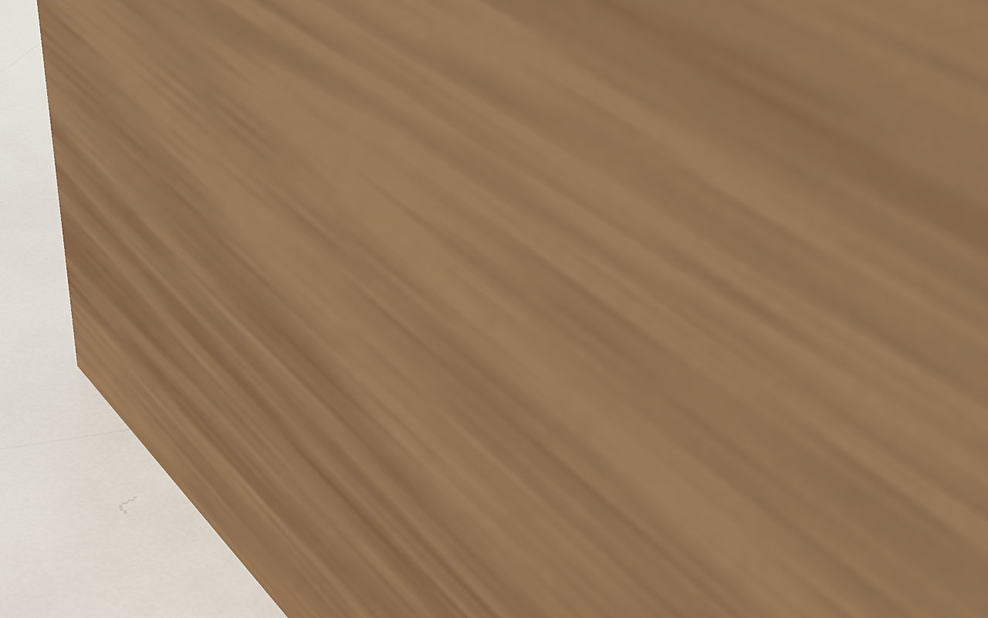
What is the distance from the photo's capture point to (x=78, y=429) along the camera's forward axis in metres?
0.307

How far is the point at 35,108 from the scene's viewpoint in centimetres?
42.5

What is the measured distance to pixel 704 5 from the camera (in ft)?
0.467

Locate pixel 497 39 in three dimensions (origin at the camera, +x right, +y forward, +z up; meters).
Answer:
(0.000, 0.170, 0.027)

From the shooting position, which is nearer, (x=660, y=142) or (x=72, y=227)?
(x=660, y=142)

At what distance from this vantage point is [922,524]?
137mm

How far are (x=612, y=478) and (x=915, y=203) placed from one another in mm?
56

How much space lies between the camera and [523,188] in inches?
6.84

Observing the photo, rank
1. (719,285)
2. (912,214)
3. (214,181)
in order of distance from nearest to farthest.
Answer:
(912,214)
(719,285)
(214,181)

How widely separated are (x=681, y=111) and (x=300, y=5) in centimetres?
7.2

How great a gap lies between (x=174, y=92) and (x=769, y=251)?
0.416 ft

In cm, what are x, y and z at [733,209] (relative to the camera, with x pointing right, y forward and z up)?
(2.1, 14.6, 0.9)

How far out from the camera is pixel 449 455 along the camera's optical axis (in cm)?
20.4

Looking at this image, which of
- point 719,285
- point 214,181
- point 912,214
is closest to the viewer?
point 912,214

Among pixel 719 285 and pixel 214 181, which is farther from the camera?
pixel 214 181

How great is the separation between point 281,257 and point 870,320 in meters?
0.112

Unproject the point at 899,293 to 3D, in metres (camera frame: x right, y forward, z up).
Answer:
(0.032, 0.132, 0.001)

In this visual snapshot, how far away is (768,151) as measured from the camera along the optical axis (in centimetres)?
14.1

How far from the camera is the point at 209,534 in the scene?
0.927 feet

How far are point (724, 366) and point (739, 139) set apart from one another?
2.2cm

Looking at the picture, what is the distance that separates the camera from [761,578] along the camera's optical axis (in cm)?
15.7
